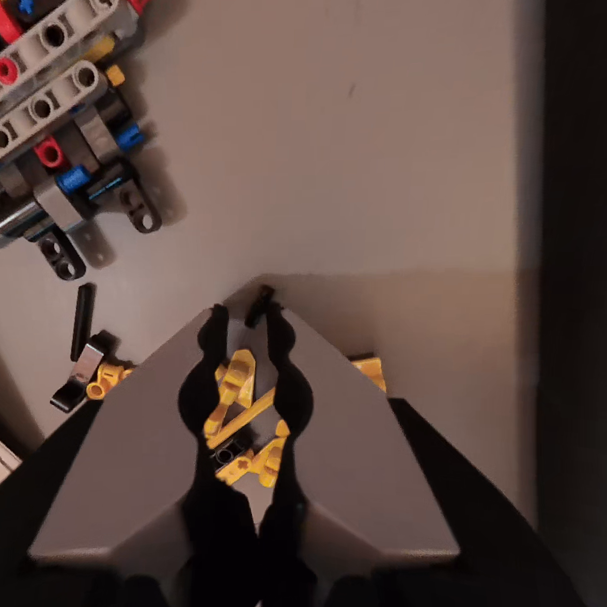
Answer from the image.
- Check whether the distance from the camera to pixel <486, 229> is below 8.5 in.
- Yes
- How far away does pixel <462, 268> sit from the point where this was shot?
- 15.1 cm
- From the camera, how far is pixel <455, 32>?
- 13.6 cm
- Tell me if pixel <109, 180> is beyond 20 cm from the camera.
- No
